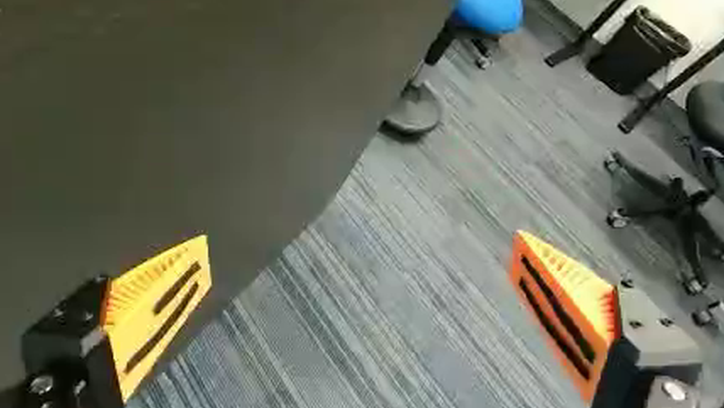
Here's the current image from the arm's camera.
Does the black bin at <636, 51> measure less than 20 cm from side to side?
Answer: No.
Tell me the distance between the camera and the black bin at <636, 51>.
Answer: 234 cm.
